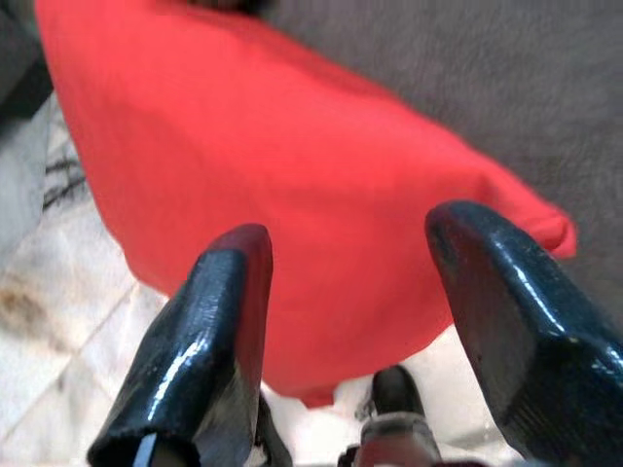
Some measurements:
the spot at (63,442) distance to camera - 79 centimetres
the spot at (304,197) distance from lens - 22 centimetres
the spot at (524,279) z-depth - 6 centimetres
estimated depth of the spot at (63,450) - 79 centimetres
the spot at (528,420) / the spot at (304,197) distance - 17 centimetres
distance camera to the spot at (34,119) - 90 centimetres
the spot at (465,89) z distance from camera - 25 centimetres
